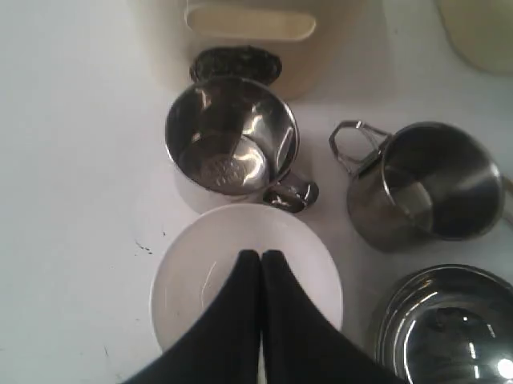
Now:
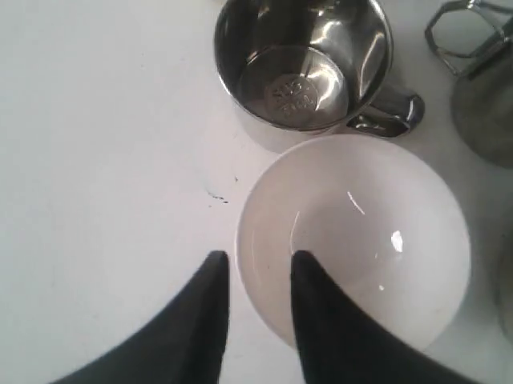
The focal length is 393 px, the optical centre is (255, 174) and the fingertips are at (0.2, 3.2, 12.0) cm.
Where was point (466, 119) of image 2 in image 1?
[355, 209]
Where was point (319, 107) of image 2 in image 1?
[245, 183]
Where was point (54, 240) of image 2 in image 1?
out of view
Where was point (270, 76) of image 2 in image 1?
[208, 154]
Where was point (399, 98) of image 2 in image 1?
[301, 182]
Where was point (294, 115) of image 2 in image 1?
[223, 186]
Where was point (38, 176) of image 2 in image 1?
out of view
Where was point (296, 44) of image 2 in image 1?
[232, 133]
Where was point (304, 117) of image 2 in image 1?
[231, 189]
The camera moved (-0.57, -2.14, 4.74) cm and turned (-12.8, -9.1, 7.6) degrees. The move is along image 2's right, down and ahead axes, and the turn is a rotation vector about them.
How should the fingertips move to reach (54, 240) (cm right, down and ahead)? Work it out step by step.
Match in image 1: out of view, so can't triangulate
Depth ≈ 26.0 cm
Right of the camera ≈ -13.1 cm
Down from the camera ≈ 4.3 cm
Offset = (right, down, depth) - fingertips = (-13.1, 4.3, 26.0) - (0.2, 3.2, 12.0) = (-13.3, 1.1, 14.0) cm
Is that point where the fingertips would close? no
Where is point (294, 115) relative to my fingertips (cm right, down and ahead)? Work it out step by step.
Match in image 1: (223, 186)
Lens distortion: small
Without the rotation = (223, 186) rotated by (12.8, 9.1, -7.6) degrees = (282, 97)
Disparity in y = 97 - 115 = -18 px
Pixels from centre = 97 - 174 = -77 px
Depth = (focal length * move down - pixels from centre * move ahead) / disparity = (393 * (-2.14) - (-77) * 4.74) / (-18) = (-841.02 - (-364.98)) / (-18) = -476.04 / (-18) = 26.4 cm
Right of the camera = (x - centre x) * depth / focal length = (294 - 255) * 26.4 / 393 = 2.6 cm
Down from the camera = (y - centre y) * depth / focal length = (115 - 174) * 26.4 / 393 = -4.0 cm
Offset = (right, down, depth) - fingertips = (2.6, -4.0, 26.4) - (0.2, 3.2, 12.0) = (2.4, -7.2, 14.4) cm
Is that point where the fingertips would close? no
